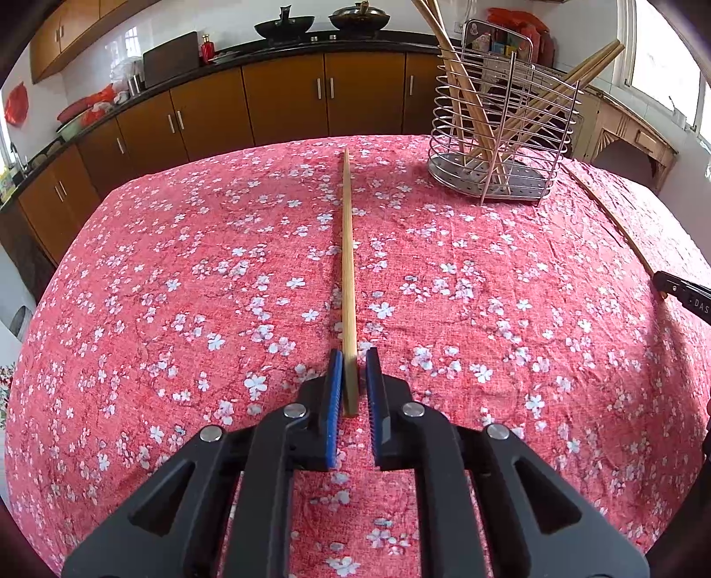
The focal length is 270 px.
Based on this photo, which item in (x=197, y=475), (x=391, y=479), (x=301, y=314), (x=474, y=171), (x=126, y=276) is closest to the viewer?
(x=197, y=475)

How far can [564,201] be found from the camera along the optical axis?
0.236m

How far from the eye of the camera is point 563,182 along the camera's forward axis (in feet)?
0.868

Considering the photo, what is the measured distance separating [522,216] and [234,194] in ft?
0.880

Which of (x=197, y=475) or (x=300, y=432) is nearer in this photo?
(x=197, y=475)

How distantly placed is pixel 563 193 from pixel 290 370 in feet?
1.151

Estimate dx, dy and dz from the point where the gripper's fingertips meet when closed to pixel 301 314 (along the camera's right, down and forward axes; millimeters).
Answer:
(-29, -21, 18)

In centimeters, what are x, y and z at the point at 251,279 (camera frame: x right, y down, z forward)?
(-6.5, -0.6, 16.4)

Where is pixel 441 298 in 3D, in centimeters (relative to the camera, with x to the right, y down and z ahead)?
(5.0, 0.6, 15.3)

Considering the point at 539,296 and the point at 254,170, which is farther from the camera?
the point at 254,170

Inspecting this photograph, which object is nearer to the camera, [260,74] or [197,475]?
[197,475]

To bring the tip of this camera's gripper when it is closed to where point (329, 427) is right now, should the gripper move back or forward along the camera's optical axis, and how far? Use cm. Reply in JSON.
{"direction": "back", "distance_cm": 5.8}

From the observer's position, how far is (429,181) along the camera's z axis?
0.783 feet

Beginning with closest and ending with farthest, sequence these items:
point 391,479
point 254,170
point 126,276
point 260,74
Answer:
point 391,479 < point 126,276 < point 254,170 < point 260,74

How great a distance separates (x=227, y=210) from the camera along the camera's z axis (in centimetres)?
21.5

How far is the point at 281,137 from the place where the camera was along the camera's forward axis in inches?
46.43

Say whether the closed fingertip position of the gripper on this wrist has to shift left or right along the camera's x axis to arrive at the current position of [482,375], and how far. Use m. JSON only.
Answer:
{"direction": "right", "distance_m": 0.065}

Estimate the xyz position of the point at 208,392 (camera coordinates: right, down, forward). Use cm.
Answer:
(-7.4, 5.2, 11.8)

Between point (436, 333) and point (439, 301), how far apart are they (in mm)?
21

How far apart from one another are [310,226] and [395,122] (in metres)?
1.299

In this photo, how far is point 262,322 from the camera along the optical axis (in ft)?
0.473

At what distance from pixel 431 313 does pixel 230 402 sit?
0.115 m

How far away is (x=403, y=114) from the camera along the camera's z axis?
45.82 inches

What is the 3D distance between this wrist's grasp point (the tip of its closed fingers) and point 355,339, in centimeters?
1.1

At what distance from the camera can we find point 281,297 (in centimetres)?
15.5

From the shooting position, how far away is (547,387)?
11.5 centimetres

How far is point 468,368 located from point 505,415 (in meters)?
0.032
